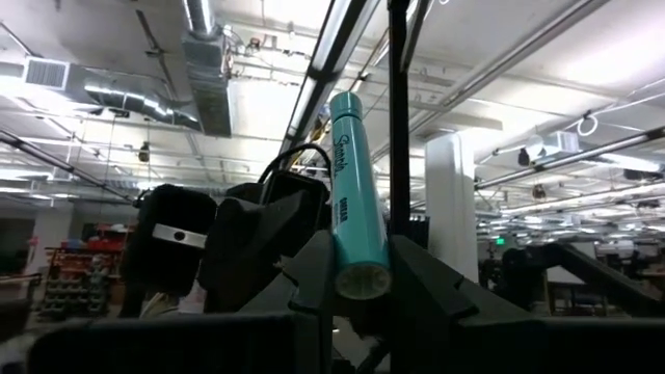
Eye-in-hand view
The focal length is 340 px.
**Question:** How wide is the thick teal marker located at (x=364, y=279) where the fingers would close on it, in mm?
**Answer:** Probably around 15 millimeters.

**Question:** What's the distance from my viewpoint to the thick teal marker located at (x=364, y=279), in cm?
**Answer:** 9.6 centimeters or so.

